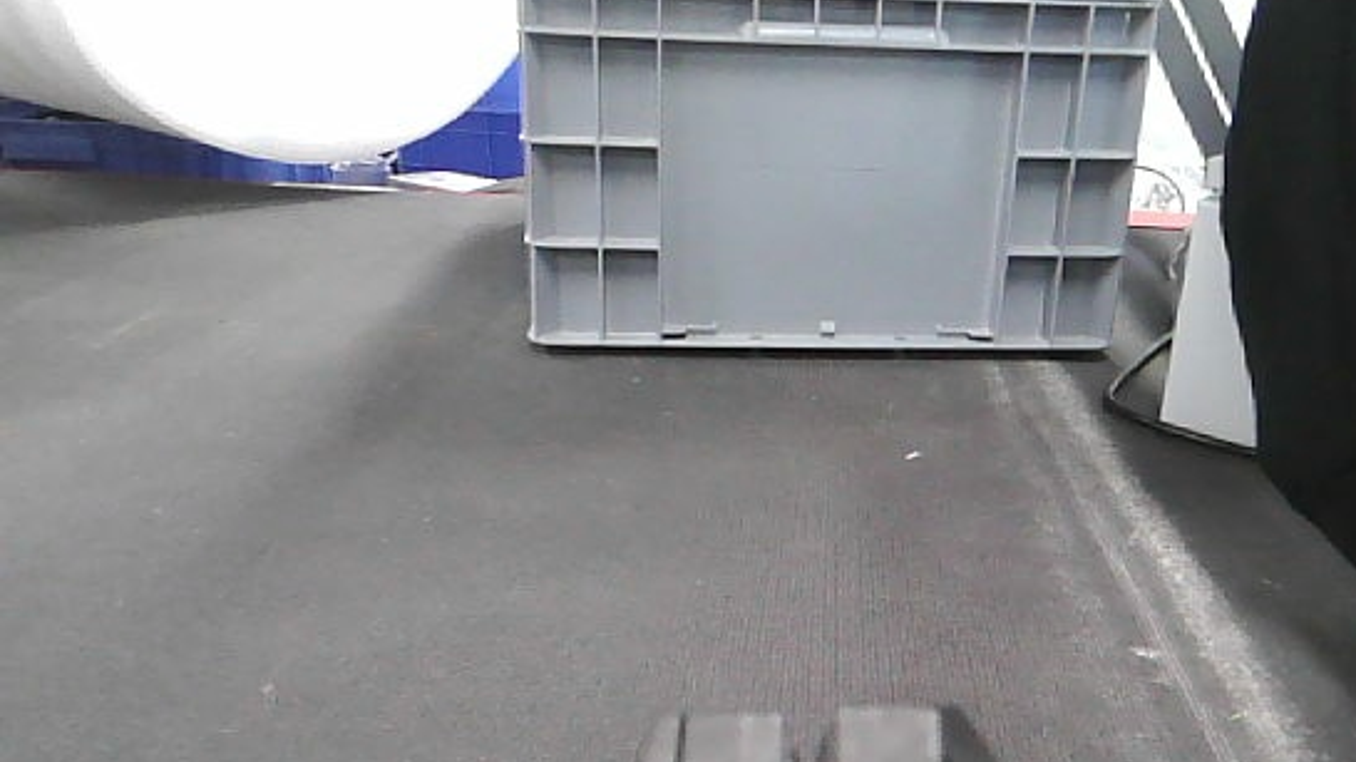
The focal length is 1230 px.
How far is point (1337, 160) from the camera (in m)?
0.385
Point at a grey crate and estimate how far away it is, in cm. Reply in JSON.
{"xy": [771, 165], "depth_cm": 79.0}
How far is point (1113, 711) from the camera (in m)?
0.435
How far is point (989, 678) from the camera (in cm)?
45.3
